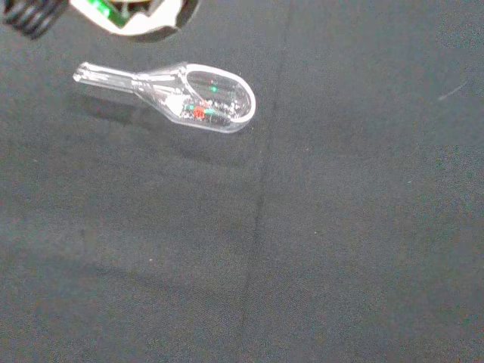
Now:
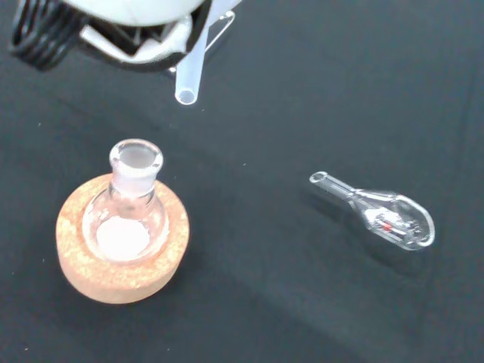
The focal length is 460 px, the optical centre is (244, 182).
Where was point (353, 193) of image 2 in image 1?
[138, 80]
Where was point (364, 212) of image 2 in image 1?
[164, 101]
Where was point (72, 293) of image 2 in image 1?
out of view
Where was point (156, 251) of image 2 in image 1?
out of view
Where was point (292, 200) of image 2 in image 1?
[58, 113]
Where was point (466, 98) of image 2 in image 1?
out of view
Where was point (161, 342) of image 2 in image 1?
out of view
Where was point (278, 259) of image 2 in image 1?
[44, 195]
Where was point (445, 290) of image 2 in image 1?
[286, 167]
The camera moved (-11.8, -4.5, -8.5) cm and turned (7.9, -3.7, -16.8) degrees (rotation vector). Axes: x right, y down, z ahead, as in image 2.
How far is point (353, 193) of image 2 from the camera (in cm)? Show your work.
In image 1: (138, 80)
Lens distortion: small
Corrected for the turn = (138, 80) rotated by (-7.9, 3.7, 16.8) degrees = (194, 124)
Disparity in x = 194 - 353 = -159 px
Pixels from centre = 194 - 244 = -50 px
Depth = (focal length * move right - pixels from centre * move ahead) / disparity = (460 * (-11.8) - (-50) * (-8.5)) / (-159) = (-5428 - 425) / (-159) = -5853 / (-159) = 36.8 cm
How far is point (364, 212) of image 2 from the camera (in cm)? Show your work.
In image 1: (164, 101)
Lens distortion: small
Corrected for the turn = (164, 101) rotated by (-7.9, 3.7, 16.8) degrees = (212, 150)
Disparity in x = 212 - 364 = -152 px
Pixels from centre = 212 - 244 = -32 px
Depth = (focal length * move right - pixels from centre * move ahead) / disparity = (460 * (-11.8) - (-32) * (-8.5)) / (-152) = (-5428 - 272) / (-152) = -5700 / (-152) = 37.5 cm
